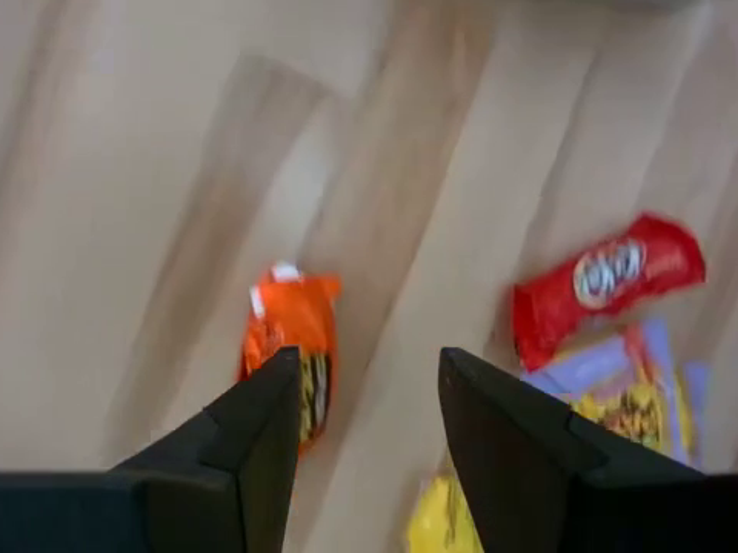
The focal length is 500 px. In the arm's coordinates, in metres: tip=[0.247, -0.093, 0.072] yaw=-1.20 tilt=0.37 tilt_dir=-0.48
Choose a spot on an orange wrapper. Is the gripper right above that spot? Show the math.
Orange wrapper: pixel (294, 297)
Where the gripper would land: (308, 320)
Offset right in the image ≈ -0.003 m
Offset up in the image ≈ 0.008 m
Image right, in the arm's axes = (cos(yaw), sin(yaw)) = (cos(-1.20), sin(-1.20)) = (0.362, -0.932)
Image up, in the arm's axes = (-sin(yaw), cos(yaw)) = (0.932, 0.362)
Move = offset right × image right + offset up × image up = -0.003 × (0.362, -0.932) + 0.008 × (0.932, 0.362) = (0.006, 0.006) m
New position = tip + move = (0.247, -0.093) + (0.006, 0.006) = (0.253, -0.087) m
Distance to move = √(0.006² + 0.006²) = 0.008 m
Lined up (within 0.02 m)? 0.008 < 0.02, so yes
